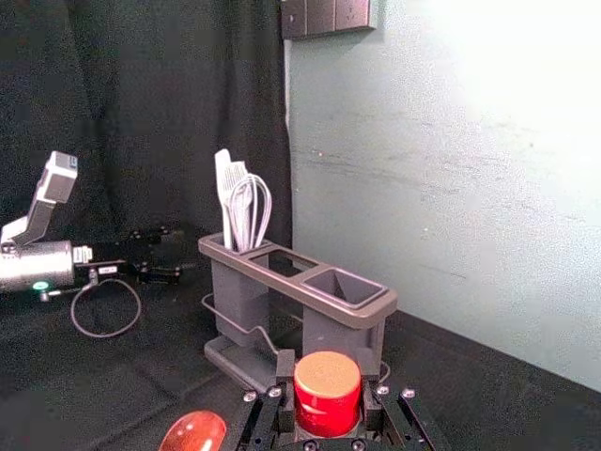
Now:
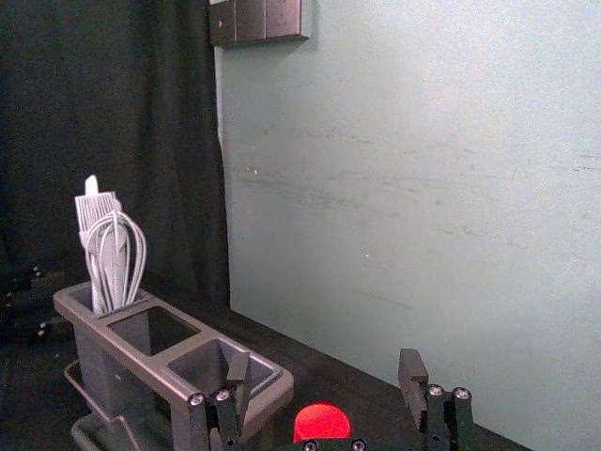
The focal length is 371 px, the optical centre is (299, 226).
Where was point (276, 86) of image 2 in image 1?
[342, 74]
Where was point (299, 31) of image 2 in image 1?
[367, 23]
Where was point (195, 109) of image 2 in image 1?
[266, 97]
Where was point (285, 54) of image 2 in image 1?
[352, 44]
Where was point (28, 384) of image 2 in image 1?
[159, 318]
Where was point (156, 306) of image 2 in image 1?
[277, 249]
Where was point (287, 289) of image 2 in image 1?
[348, 262]
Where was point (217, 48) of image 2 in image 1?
[287, 41]
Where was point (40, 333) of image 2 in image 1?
[177, 274]
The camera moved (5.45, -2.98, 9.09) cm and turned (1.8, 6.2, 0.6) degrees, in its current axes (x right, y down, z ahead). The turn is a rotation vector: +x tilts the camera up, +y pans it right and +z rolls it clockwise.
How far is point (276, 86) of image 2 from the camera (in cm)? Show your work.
Match in image 1: (342, 74)
Lens distortion: small
Without the rotation = (342, 74) rotated by (-1.8, -6.2, -0.6) degrees = (300, 88)
Disparity in x = 300 - 276 = 24 px
Pixels from centre = 300 - 299 = 1 px
Depth = (focal length * move right - pixels from centre * move ahead) / disparity = (371 * 5.45 - 1 * 9.09) / 24 = (2021.95 - 9.09) / 24 = 2012.86 / 24 = 83.9 cm
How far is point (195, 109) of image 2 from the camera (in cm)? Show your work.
Match in image 1: (266, 97)
Lens distortion: small
Without the rotation = (266, 97) rotated by (-1.8, -6.2, -0.6) degrees = (224, 109)
Disparity in x = 224 - 195 = 29 px
Pixels from centre = 224 - 299 = -75 px
Depth = (focal length * move right - pixels from centre * move ahead) / disparity = (371 * 5.45 - (-75) * 9.09) / 29 = (2021.95 - (-681.75)) / 29 = 2703.7 / 29 = 93.2 cm
